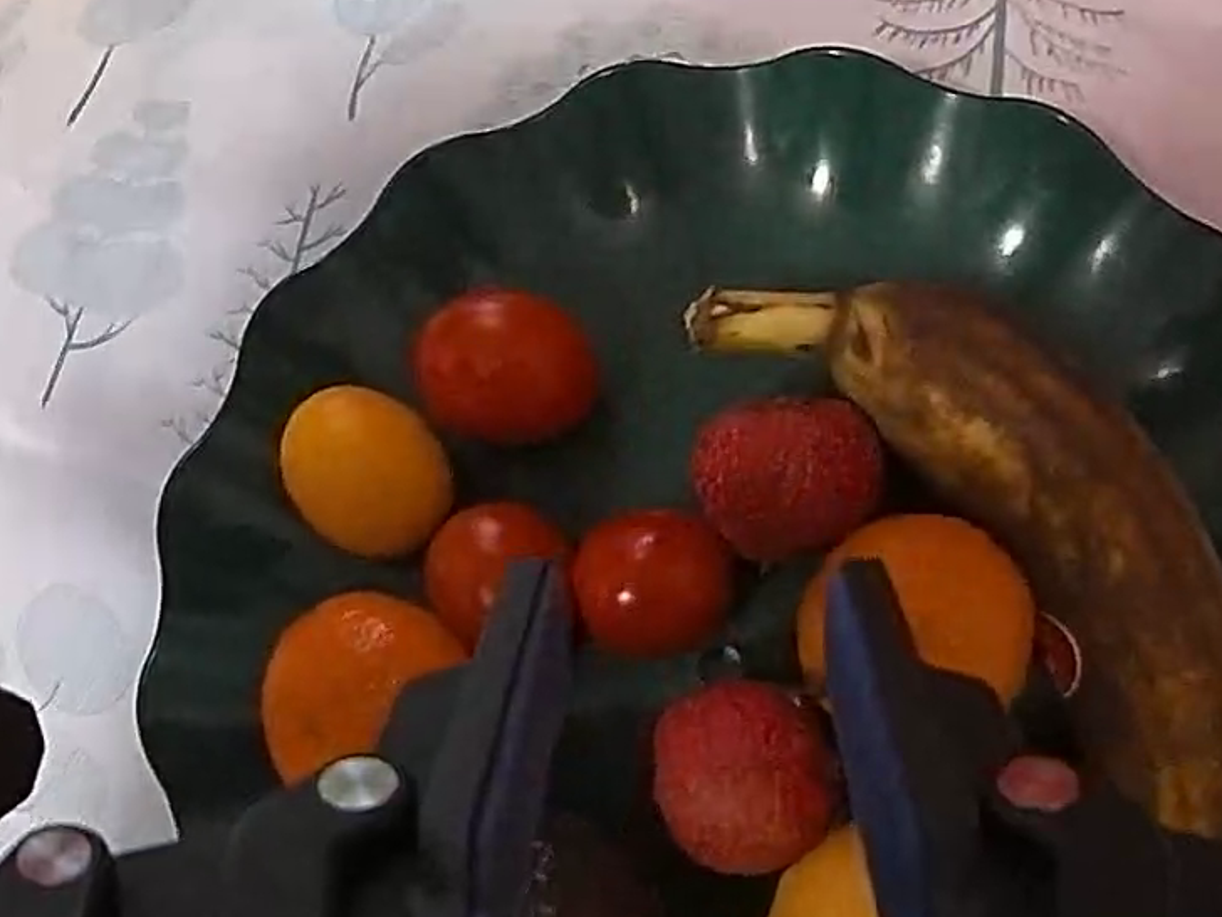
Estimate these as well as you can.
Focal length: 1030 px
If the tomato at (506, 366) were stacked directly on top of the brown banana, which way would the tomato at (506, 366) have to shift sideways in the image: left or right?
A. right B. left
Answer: A
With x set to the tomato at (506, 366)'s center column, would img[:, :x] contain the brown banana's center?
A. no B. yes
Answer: A
